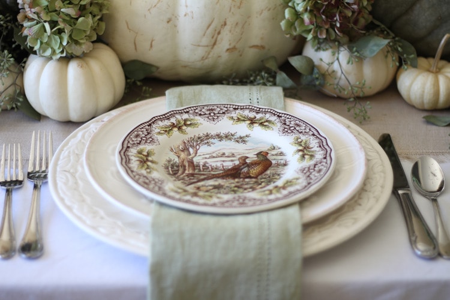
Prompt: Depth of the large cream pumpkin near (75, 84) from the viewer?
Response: 876 mm

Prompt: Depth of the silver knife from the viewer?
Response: 705 mm

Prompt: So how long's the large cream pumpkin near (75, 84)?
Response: 124 mm

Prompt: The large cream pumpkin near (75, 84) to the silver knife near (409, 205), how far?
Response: 423 mm

